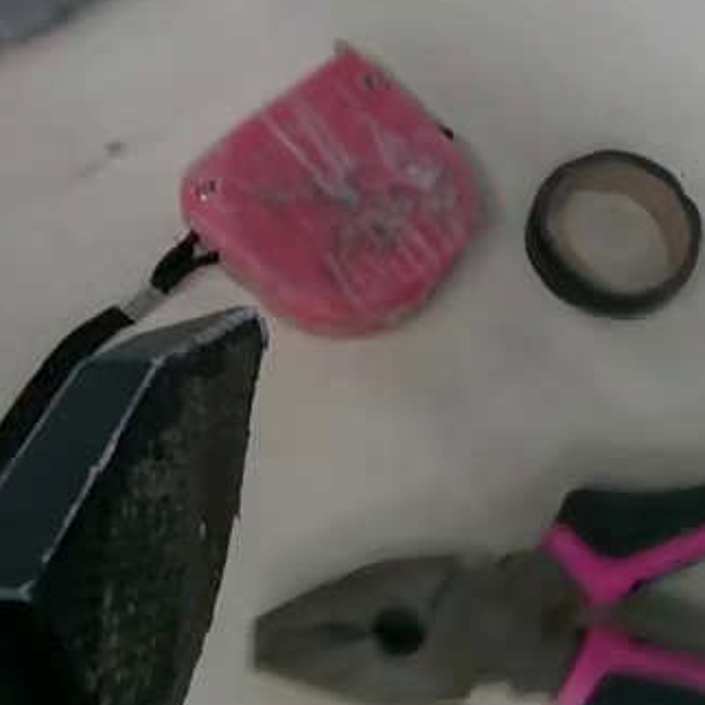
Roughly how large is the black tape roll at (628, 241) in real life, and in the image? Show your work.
Real span ≈ 4.2 cm
Opposite edges: (536, 195), (691, 273)
Span in the image = √((691 - 536)² + (273 - 195)²) = 174 px
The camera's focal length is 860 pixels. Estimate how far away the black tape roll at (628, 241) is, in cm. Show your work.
Depth = focal length × real span / span in the image = 860 × 4.2 / 174 = 20.8 cm
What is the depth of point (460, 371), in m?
0.203
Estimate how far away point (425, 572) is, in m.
0.170
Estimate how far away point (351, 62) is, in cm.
21.4
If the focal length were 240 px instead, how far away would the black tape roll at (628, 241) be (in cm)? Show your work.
Depth = focal length × real span / span in the image = 240 × 4.2 / 174 = 5.8 cm
